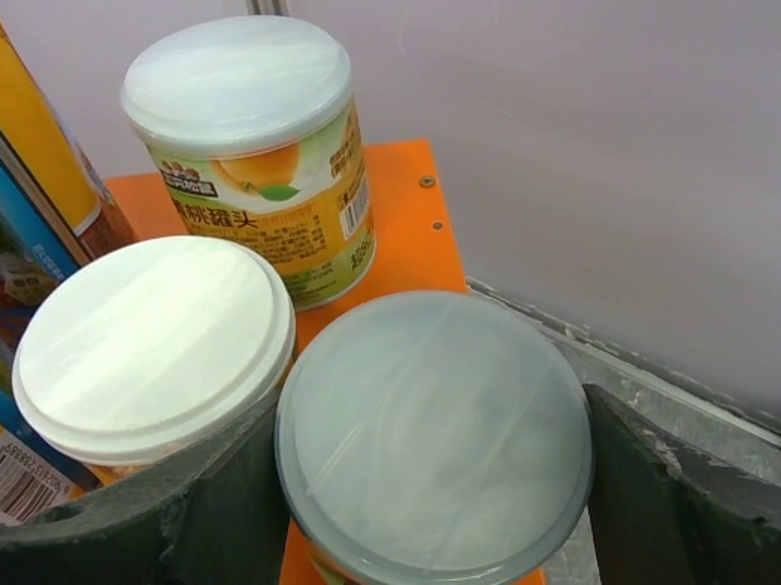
Counting only the direction the gripper points, the yellow can near <239, 102> is ahead of the jaw tips by 9 centimetres.
Laterally, the yellow can near <239, 102> lies away from the gripper tips by 6 centimetres left.
